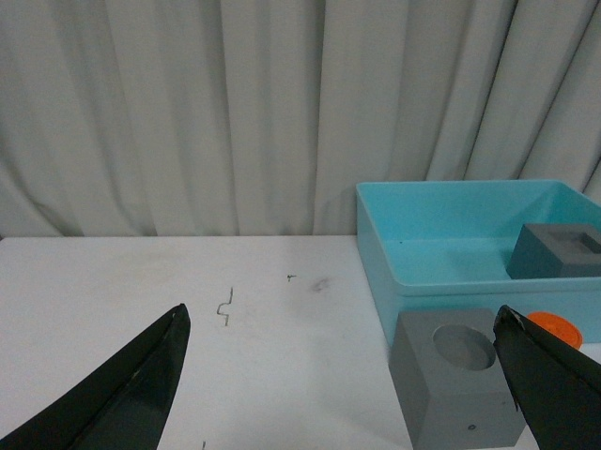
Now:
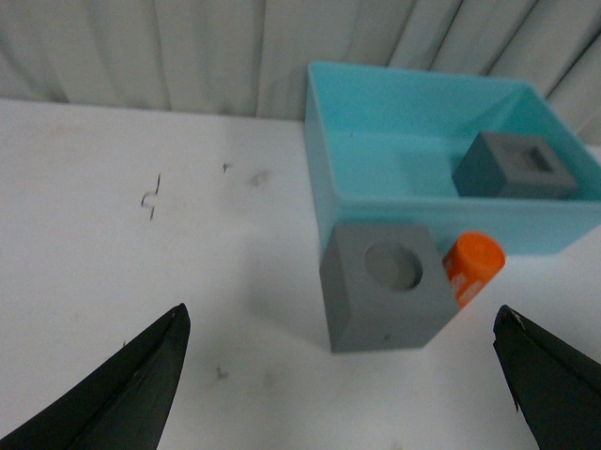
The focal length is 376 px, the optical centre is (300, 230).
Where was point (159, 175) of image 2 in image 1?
[231, 288]
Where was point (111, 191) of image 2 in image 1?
[191, 304]
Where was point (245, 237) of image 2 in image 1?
[313, 338]
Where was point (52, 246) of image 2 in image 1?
hidden
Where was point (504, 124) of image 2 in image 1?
[548, 218]
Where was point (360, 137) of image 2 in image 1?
[409, 243]
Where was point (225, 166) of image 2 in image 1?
[289, 276]
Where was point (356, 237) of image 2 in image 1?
[422, 322]
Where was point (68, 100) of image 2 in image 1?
[157, 233]
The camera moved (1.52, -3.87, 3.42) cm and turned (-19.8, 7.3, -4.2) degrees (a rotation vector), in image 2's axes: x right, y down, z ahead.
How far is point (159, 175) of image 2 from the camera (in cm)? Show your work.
Match in image 1: (231, 288)
Lens distortion: small
Corrected for the turn = (231, 288) rotated by (19.8, -7.3, 4.2) degrees = (179, 149)
Shift in y = 149 - 175 = -26 px
Pixels from centre = 149 - 230 = -81 px
Depth = (focal length × move down - pixels from centre × move ahead) / shift = (376 × (-3.87) - (-81) × 3.42) / (-26) = (-1455.12 - (-277.02)) / (-26) = -1178.1 / (-26) = 45.3 cm
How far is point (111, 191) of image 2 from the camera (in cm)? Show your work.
Match in image 1: (191, 304)
Lens distortion: small
Corrected for the turn = (191, 304) rotated by (19.8, -7.3, 4.2) degrees = (136, 163)
Shift in y = 163 - 191 = -28 px
Pixels from centre = 163 - 230 = -67 px
Depth = (focal length × move down - pixels from centre × move ahead) / shift = (376 × (-3.87) - (-67) × 3.42) / (-28) = (-1455.12 - (-229.14)) / (-28) = -1225.98 / (-28) = 43.8 cm
